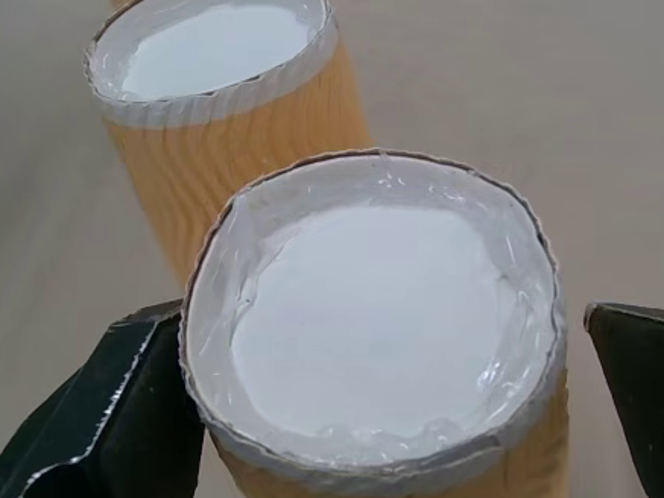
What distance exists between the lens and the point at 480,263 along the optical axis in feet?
0.285

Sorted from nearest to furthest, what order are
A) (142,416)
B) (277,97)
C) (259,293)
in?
(142,416), (259,293), (277,97)

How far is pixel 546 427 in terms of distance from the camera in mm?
73

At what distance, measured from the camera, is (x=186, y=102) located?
0.121 m

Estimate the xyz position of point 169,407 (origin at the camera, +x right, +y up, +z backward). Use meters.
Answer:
(-0.020, -0.019, -0.073)

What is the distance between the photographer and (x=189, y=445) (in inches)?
3.03

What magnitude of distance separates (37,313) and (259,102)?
0.115 m

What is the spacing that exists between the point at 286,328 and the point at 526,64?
0.200m

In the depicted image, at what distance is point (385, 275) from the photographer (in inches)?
3.46

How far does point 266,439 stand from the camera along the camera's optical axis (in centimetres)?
7.1

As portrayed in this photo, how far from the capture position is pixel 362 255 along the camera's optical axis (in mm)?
91

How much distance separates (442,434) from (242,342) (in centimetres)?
2.8

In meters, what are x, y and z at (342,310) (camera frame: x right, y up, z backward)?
(0.002, -0.009, -0.085)

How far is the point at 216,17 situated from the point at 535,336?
10.4cm

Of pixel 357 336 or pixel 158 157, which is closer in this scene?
pixel 357 336

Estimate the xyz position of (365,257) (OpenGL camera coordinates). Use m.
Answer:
(0.005, -0.001, -0.090)

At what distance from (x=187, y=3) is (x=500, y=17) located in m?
0.176

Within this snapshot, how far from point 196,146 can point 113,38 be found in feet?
0.104

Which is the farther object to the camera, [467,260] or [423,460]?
[467,260]

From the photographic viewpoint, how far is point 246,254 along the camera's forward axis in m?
0.090

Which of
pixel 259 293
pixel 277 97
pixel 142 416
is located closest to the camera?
pixel 142 416

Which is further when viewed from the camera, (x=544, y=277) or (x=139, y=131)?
(x=139, y=131)

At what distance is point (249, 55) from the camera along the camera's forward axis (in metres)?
0.129
